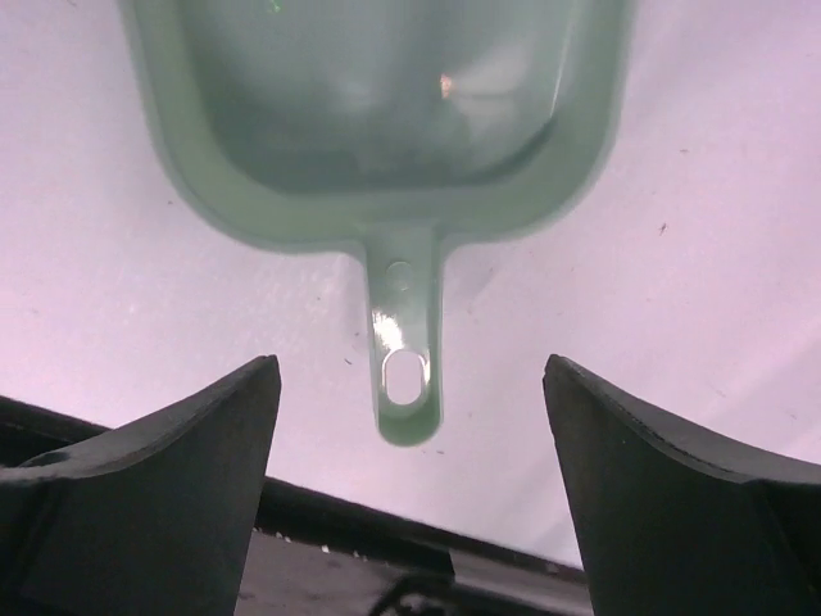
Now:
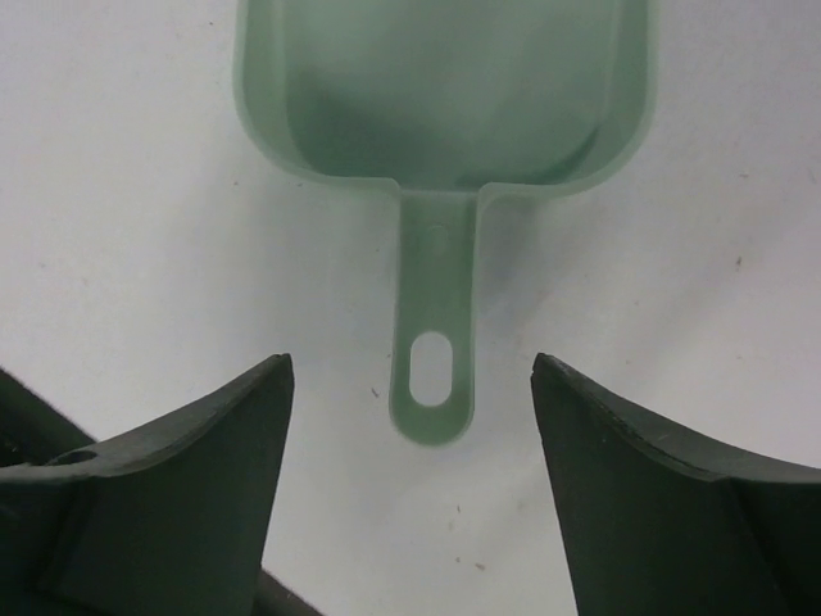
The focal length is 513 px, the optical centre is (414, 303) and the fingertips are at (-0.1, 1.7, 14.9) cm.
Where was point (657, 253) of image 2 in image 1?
[595, 227]
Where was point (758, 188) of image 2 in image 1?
[696, 161]
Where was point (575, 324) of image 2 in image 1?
[521, 292]
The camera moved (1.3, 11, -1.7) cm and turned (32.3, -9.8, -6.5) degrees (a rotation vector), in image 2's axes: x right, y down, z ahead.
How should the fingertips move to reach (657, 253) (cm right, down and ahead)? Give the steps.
In image 1: (595, 227)
Lens distortion: small
Corrected for the turn = (595, 227) rotated by (-32.3, 9.8, 6.5) degrees = (718, 569)
Disparity in y = 569 - 253 = 316 px
Pixels from centre = 569 - 303 = 266 px
Depth = (focal length * move down - pixels from centre * move ahead) / disparity = (513 * 11 - 266 * (-1.7)) / 316 = (5643 - (-452.2)) / 316 = 6095.2 / 316 = 19.3 cm
Right of the camera = (x - centre x) * depth / focal length = (657 - 414) * 19.3 / 513 = 9.1 cm
Down from the camera = (y - centre y) * depth / focal length = (253 - 303) * 19.3 / 513 = -1.9 cm
From the fingertips = (right, down, depth) - fingertips = (9.1, -1.9, 19.3) - (-0.1, 1.7, 14.9) = (9.2, -3.6, 4.4) cm
If I closed now, would that point be between the fingertips? no
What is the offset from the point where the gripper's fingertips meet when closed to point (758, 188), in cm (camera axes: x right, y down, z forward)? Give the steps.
In image 1: (696, 161)
Lens distortion: small
Corrected for the turn = (696, 161) rotated by (-32.3, 9.8, 6.5) degrees = (833, 504)
Disparity in y = 504 - 188 = 316 px
Pixels from centre = 504 - 303 = 201 px
Depth = (focal length * move down - pixels from centre * move ahead) / disparity = (513 * 11 - 201 * (-1.7)) / 316 = (5643 - (-341.7)) / 316 = 5984.7 / 316 = 18.9 cm
Right of the camera = (x - centre x) * depth / focal length = (758 - 414) * 18.9 / 513 = 12.7 cm
Down from the camera = (y - centre y) * depth / focal length = (188 - 303) * 18.9 / 513 = -4.2 cm
From the fingertips = (right, down, depth) - fingertips = (12.7, -4.2, 18.9) - (-0.1, 1.7, 14.9) = (12.8, -5.9, 4.0) cm
If I closed now, would that point be between the fingertips? no
